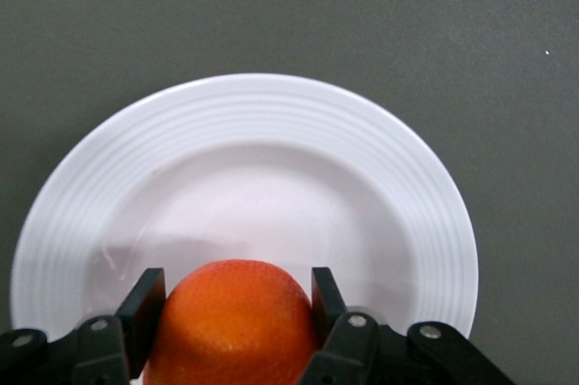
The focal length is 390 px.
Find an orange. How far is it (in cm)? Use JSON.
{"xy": [231, 326], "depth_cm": 12.3}
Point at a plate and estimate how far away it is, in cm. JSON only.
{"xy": [241, 162], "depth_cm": 19.0}
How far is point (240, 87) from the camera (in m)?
0.168
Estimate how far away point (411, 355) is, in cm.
10.2
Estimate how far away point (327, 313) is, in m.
0.121
